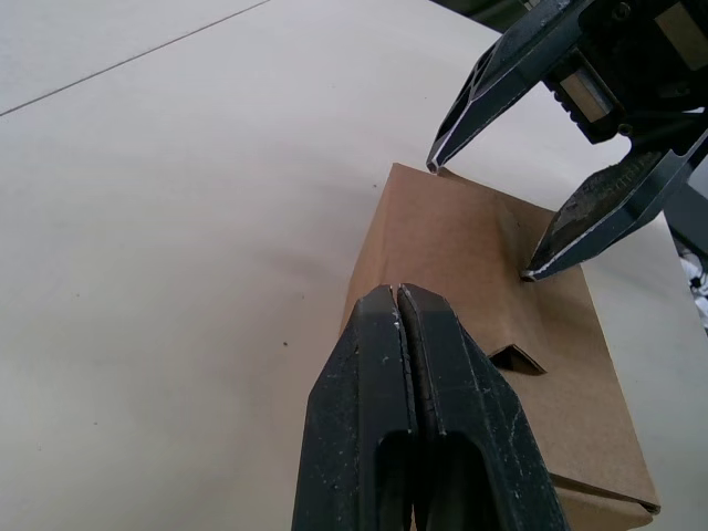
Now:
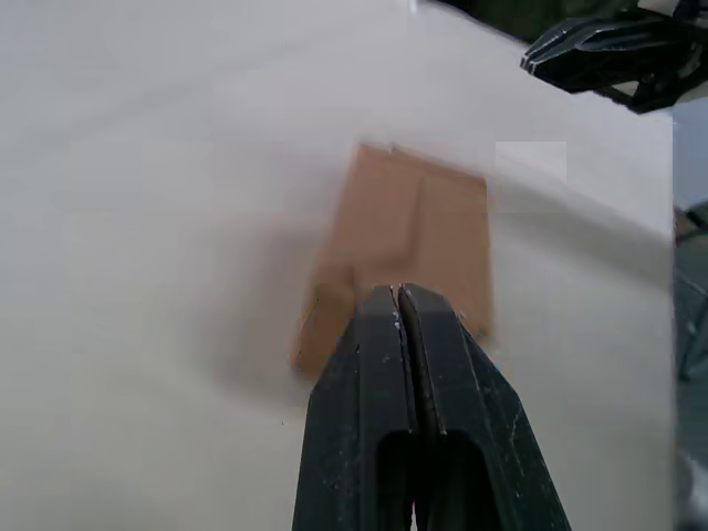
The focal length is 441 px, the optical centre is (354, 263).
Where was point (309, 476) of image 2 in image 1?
on the gripper
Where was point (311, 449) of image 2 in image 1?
on the gripper
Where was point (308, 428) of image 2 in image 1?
on the gripper
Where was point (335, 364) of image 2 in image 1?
on the gripper
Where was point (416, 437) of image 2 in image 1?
on the gripper
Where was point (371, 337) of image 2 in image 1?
on the gripper
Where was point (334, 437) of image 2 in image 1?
on the gripper
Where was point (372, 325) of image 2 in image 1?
on the gripper
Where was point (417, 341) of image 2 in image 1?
on the gripper
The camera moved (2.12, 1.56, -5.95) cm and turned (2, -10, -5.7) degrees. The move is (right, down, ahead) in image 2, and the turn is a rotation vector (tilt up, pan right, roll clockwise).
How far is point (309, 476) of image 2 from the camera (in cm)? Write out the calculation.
In image 1: it moves with the camera, so can't triangulate
Depth: about 5.6 cm
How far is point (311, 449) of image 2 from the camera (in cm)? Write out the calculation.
In image 1: it moves with the camera, so can't triangulate
Depth: about 5.9 cm
